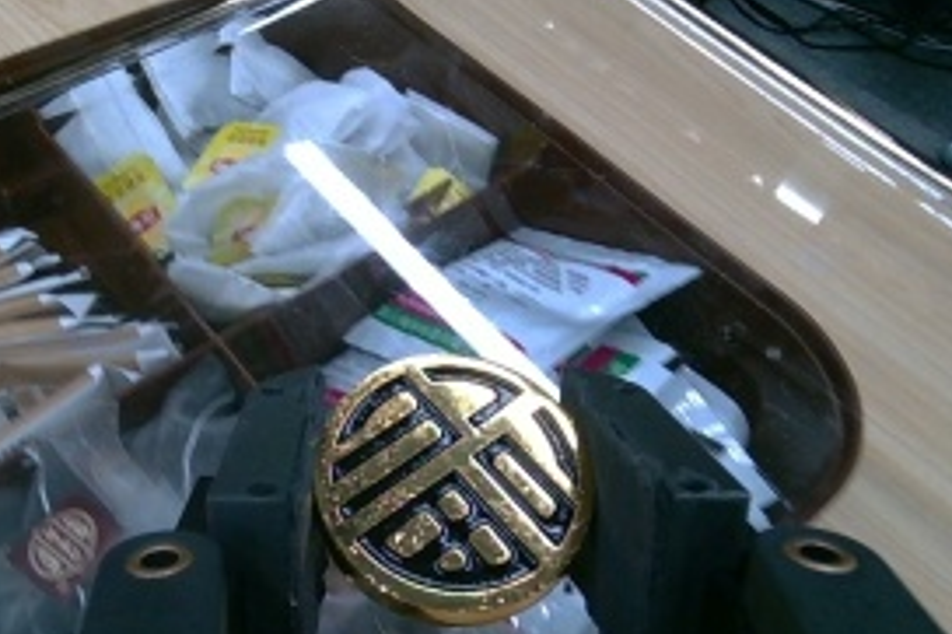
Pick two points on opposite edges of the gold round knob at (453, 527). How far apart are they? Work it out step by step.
Physical size ≈ 3.2 cm
Edges: (453, 359), (453, 621)
Size in the image = 621 − 359 = 262 px
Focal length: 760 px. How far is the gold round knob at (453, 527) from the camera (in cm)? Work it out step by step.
Distance from the camera = focal length × physical size ÷ size in the image = 760 × 3.2 ÷ 262 = 9.3 cm
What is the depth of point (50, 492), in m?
0.171
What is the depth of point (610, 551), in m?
0.083
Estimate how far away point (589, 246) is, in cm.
24.2
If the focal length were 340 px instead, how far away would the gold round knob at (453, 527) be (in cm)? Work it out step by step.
Distance from the camera = focal length × physical size ÷ size in the image = 340 × 3.2 ÷ 262 = 4.2 cm
